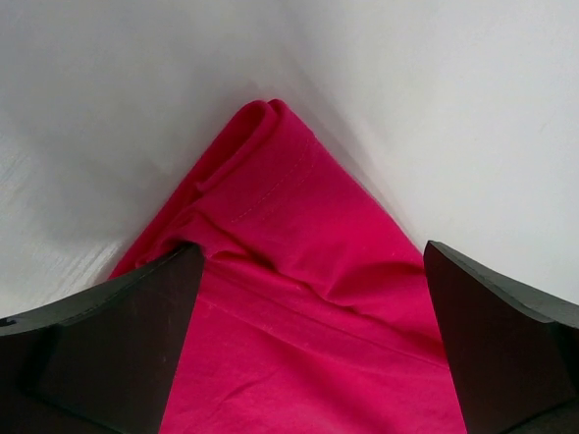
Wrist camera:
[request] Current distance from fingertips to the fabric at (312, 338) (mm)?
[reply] 74 millimetres
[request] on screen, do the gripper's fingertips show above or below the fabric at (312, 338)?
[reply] above
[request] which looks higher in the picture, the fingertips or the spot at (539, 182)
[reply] the spot at (539, 182)
